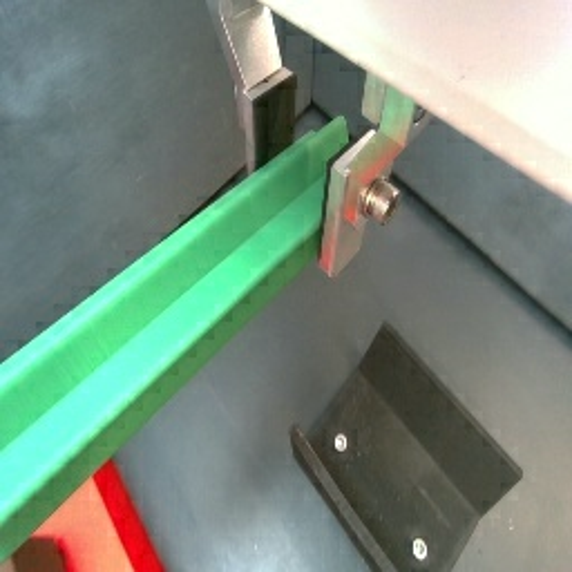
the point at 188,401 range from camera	0.307 m.
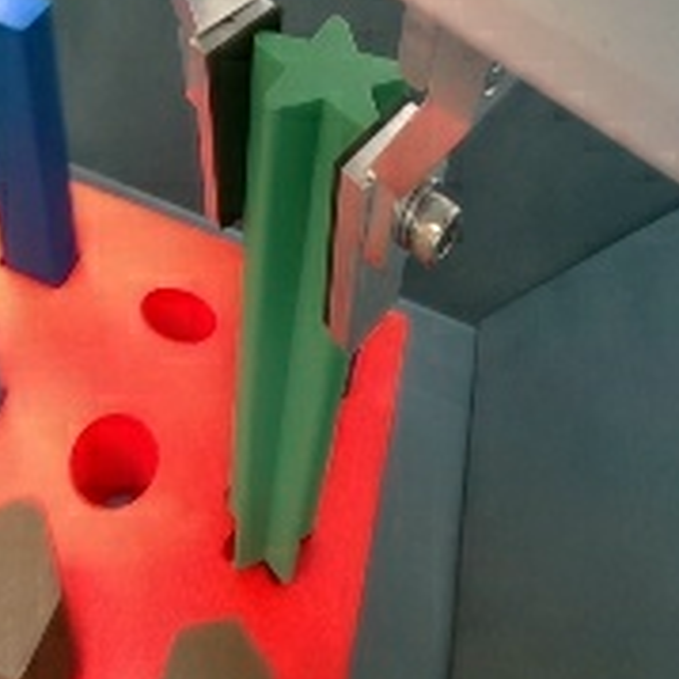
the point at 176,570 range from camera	0.219 m.
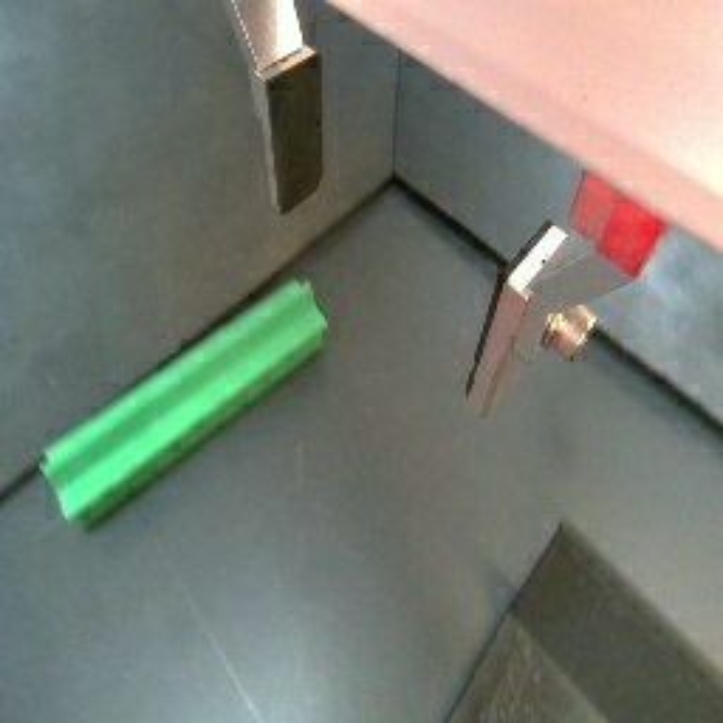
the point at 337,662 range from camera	0.196 m.
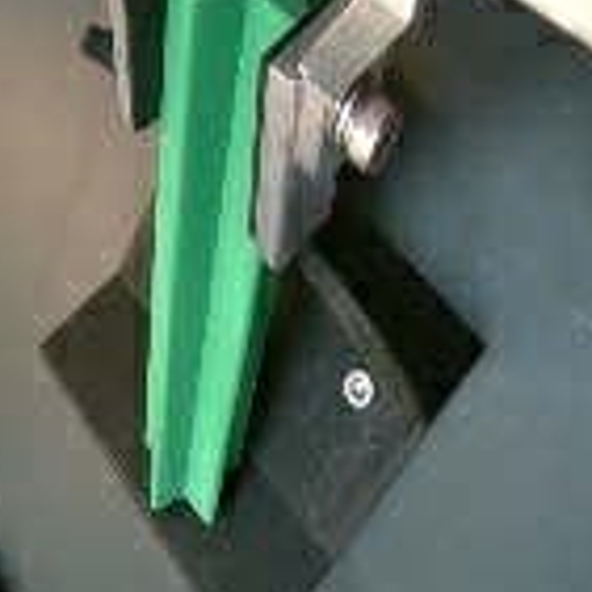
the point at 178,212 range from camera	0.151 m.
